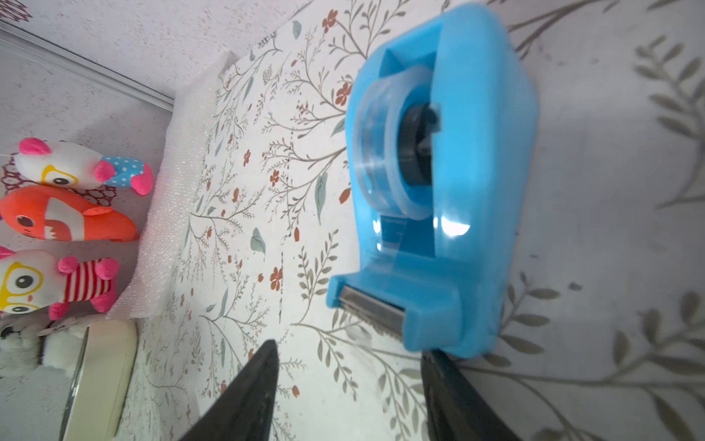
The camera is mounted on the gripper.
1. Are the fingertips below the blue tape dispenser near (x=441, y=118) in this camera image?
yes
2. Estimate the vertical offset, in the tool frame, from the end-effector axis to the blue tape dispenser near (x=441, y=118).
up: 3.1 inches
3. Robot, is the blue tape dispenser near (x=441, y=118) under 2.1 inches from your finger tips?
no
